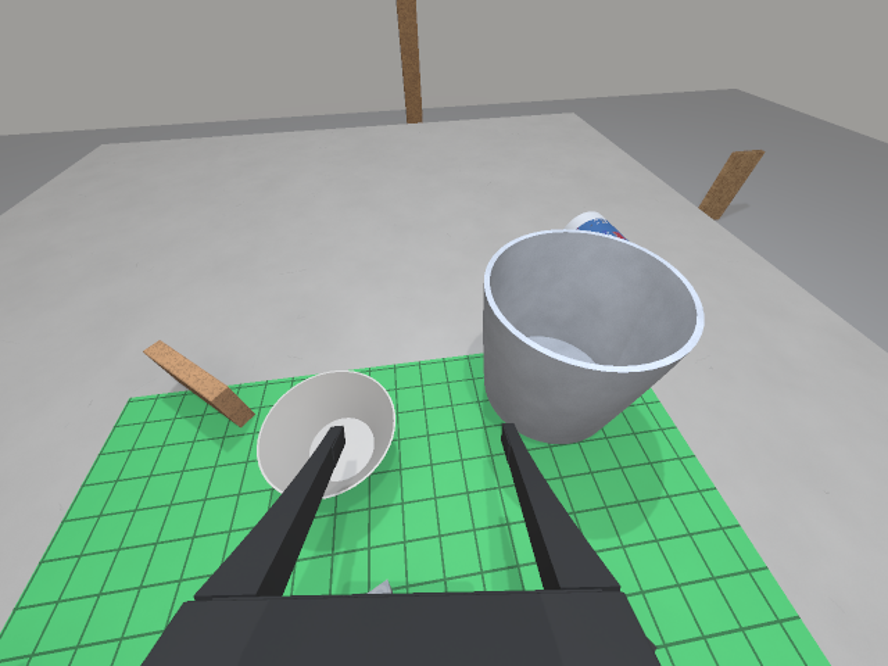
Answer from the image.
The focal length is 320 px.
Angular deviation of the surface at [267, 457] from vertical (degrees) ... 28°
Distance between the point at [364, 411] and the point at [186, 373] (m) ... 0.129 metres
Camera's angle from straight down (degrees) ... 41°
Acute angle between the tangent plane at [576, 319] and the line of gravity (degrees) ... 5°
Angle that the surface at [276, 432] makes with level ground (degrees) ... 62°
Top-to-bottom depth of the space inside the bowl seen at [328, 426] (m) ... 0.036 metres
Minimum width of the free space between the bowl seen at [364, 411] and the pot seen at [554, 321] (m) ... 0.070 metres
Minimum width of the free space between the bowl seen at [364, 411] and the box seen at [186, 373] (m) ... 0.038 metres
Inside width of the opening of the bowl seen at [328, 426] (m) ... 0.084 metres
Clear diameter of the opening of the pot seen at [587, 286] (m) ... 0.115 metres
